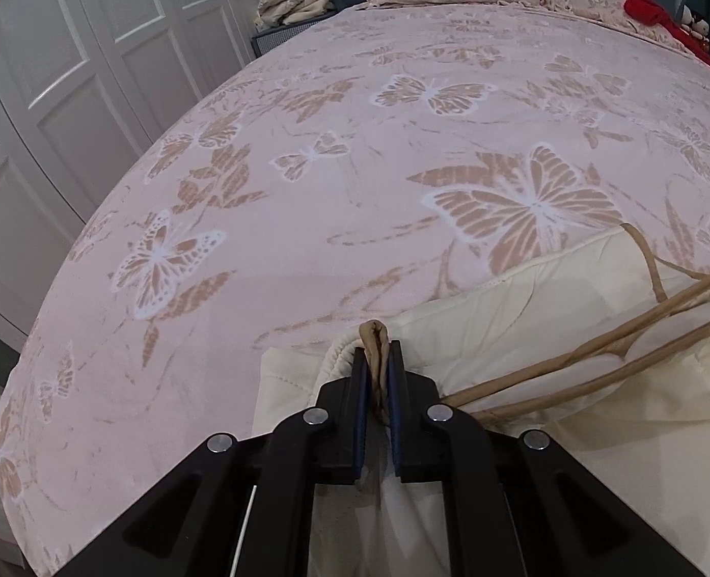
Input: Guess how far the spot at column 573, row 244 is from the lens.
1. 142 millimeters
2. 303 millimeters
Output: 1.
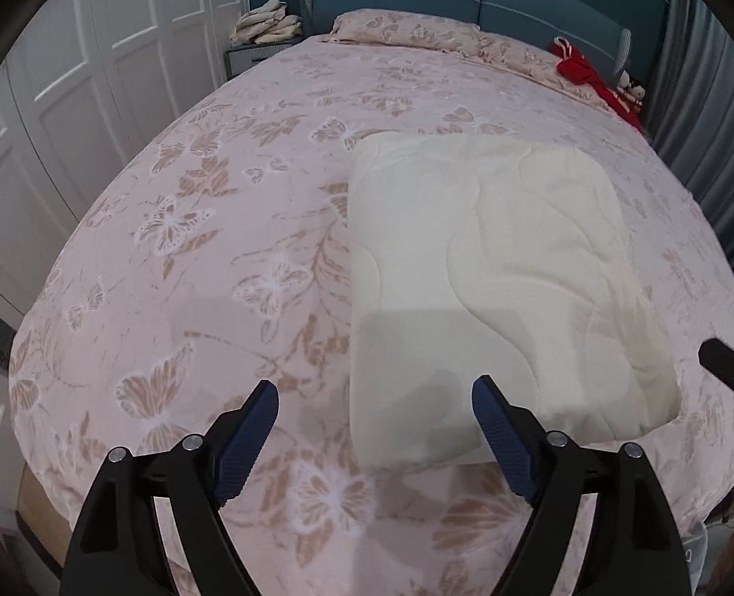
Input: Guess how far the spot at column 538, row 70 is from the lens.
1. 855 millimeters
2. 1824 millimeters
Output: 1.
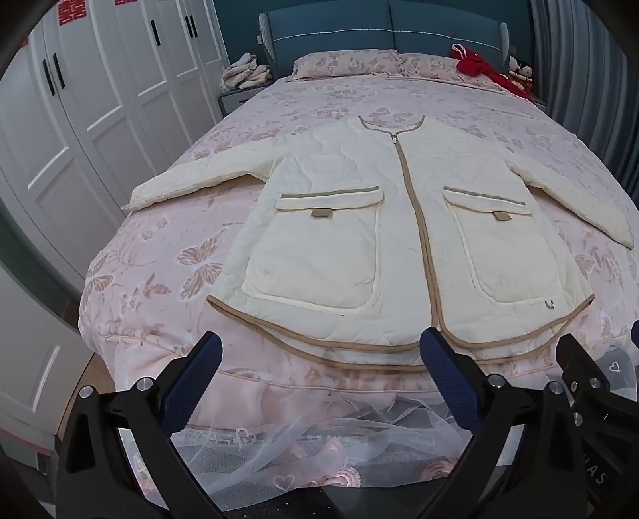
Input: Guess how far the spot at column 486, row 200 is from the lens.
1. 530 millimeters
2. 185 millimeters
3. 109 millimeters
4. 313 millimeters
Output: 4.
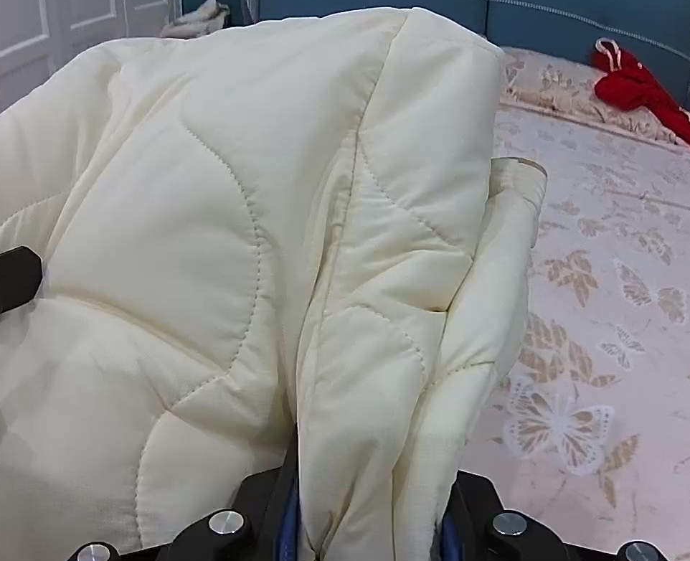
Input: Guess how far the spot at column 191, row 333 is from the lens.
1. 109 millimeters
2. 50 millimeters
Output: 1.
